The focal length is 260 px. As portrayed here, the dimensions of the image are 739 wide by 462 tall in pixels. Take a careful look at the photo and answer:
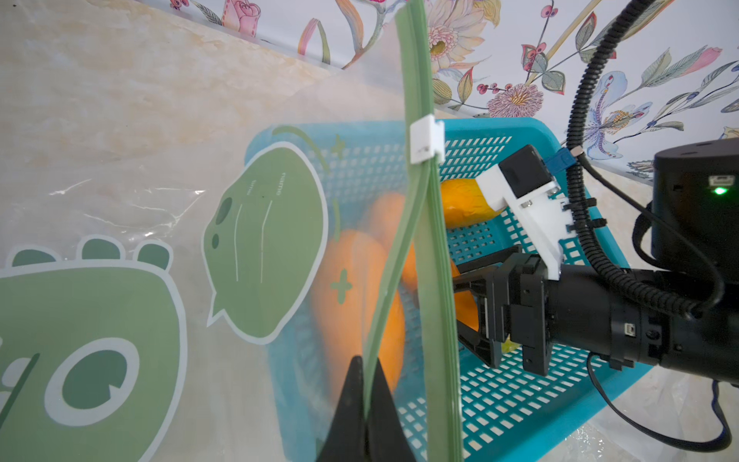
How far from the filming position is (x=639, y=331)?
0.511ft

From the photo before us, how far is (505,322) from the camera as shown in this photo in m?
0.185

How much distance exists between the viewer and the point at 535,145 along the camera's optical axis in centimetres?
31.4

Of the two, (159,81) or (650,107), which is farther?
(650,107)

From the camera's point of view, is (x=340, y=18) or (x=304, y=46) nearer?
(x=340, y=18)

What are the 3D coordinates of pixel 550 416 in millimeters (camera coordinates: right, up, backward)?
(136, -132, -191)

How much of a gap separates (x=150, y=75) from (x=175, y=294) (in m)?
0.238

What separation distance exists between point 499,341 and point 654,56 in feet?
1.545

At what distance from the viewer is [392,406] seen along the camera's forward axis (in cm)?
7.2

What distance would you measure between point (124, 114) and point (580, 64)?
591mm

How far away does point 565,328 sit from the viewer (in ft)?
0.583

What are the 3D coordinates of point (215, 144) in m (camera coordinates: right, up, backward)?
(-0.168, 0.085, -0.289)

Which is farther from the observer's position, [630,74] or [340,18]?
[630,74]

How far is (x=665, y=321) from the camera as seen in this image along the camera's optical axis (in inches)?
5.93

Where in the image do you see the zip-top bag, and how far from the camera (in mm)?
[120, 201], 240 mm

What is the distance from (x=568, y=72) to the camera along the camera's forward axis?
0.395 metres

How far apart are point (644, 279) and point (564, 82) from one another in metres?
0.374

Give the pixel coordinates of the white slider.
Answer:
(428,137)

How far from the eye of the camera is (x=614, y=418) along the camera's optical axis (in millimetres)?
325
